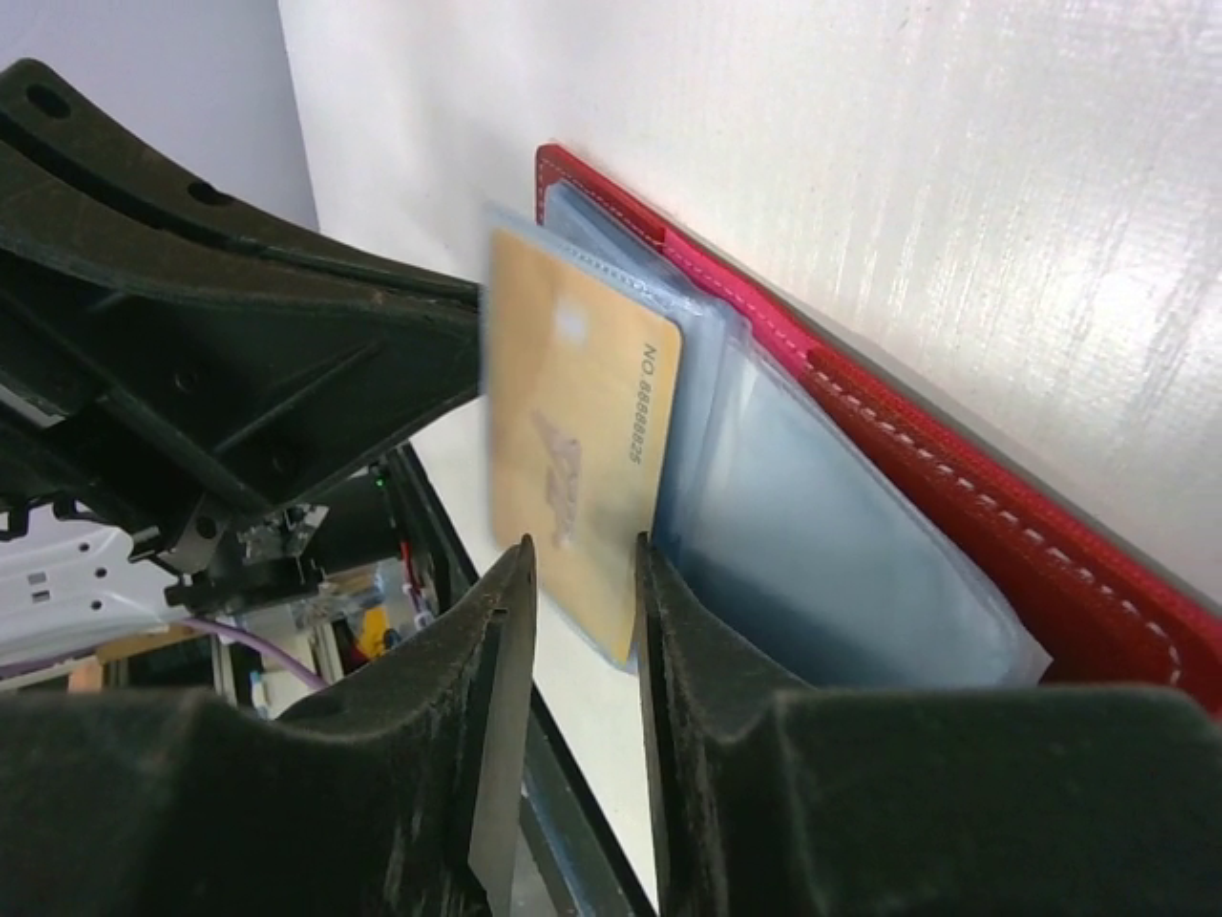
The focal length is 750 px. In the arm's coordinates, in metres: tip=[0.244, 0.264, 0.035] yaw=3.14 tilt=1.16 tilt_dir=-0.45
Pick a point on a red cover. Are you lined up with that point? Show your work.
Red cover: at (1114, 621)
Where the gripper would land if it went straight down: (624, 550)
Offset right in the picture ≈ 0.085 m
Offset up in the picture ≈ 0.036 m (measured in the arm's xy plane; from this camera angle, the point appears below the landing spot)
Picture right, in the arm's axes = (cos(yaw), sin(yaw)) = (cos(3.14), sin(3.14)) = (-1.000, 0.002)
Picture up, in the arm's axes = (-sin(yaw), cos(yaw)) = (-0.002, -1.000)
Move = offset right * picture right + offset up * picture up = 0.085 * (-1.000, 0.002) + 0.036 * (-0.002, -1.000) = (-0.085, -0.036) m
New position = tip + move = (0.244, 0.264) + (-0.085, -0.036) = (0.159, 0.228) m
Distance to move = sqrt((-0.085)^2 + (-0.036)^2) = 0.092 m
Lined up (within 0.02 m)? 0.092 >= 0.02, so no
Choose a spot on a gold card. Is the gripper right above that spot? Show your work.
Gold card: at (583, 363)
Where the gripper would land if it went straight down: (624, 550)
Offset right in the picture ≈ -0.008 m
Offset up in the picture ≈ 0.037 m
Picture right, in the arm's axes = (cos(yaw), sin(yaw)) = (cos(3.14), sin(3.14)) = (-1.000, 0.002)
Picture up, in the arm's axes = (-sin(yaw), cos(yaw)) = (-0.002, -1.000)
Move = offset right * picture right + offset up * picture up = -0.008 * (-1.000, 0.002) + 0.037 * (-0.002, -1.000) = (0.008, -0.037) m
New position = tip + move = (0.244, 0.264) + (0.008, -0.037) = (0.252, 0.227) m
Distance to move = sqrt(0.008^2 + (-0.037)^2) = 0.038 m
Lined up (within 0.02 m)? 0.038 >= 0.02, so no
